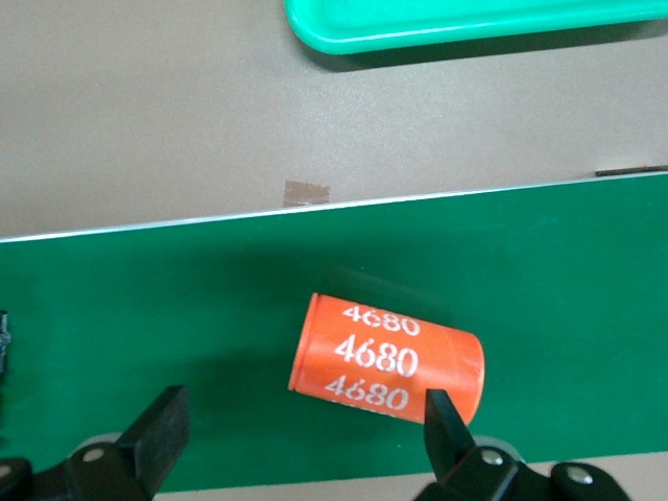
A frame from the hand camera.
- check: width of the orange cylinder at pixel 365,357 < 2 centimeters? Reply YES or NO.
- NO
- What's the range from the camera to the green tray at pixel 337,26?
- 24.3 centimeters
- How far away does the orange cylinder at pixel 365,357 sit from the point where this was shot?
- 16.3 centimeters
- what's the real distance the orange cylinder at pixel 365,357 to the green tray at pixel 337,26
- 19.6 centimeters
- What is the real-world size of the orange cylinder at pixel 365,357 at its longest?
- 7.8 centimeters
